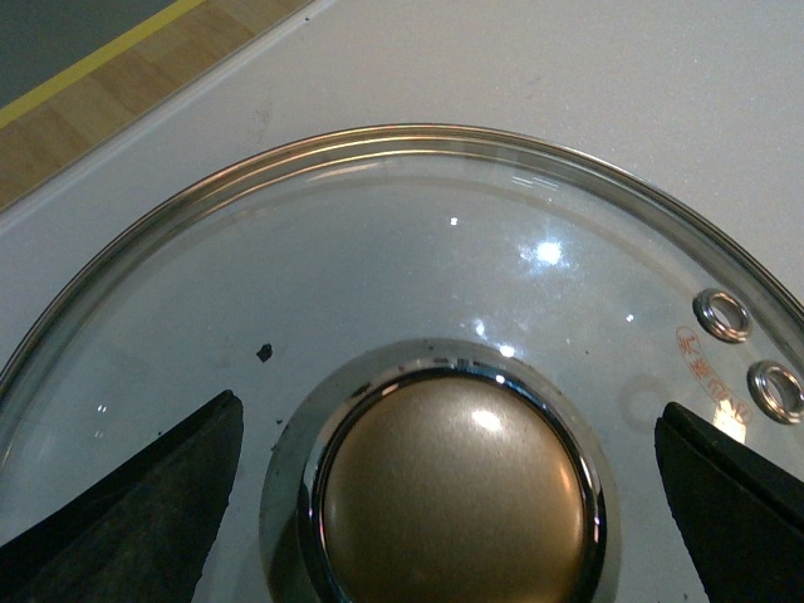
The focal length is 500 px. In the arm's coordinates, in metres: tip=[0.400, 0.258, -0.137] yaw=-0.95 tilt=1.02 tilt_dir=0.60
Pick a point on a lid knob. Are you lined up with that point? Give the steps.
Lid knob: pixel (459, 496)
Going straight down, the gripper lands at: (444, 412)
Gap right in the image ≈ -0.001 m
Gap up in the image ≈ -0.019 m
Image right, in the arm's axes = (cos(yaw), sin(yaw)) = (cos(-0.95), sin(-0.95)) = (0.582, -0.813)
Image up, in the arm's axes = (-sin(yaw), cos(yaw)) = (0.813, 0.582)
Move = gap right × image right + gap up × image up = -0.001 × (0.582, -0.813) + (-0.019) × (0.813, 0.582) = (-0.016, -0.010) m
Target = tip + move = (0.400, 0.258) + (-0.016, -0.010) = (0.384, 0.248) m
Distance to move = √((-0.016)² + (-0.010)²) = 0.019 m
Lined up (within 0.02 m)? 0.019 < 0.02, so yes
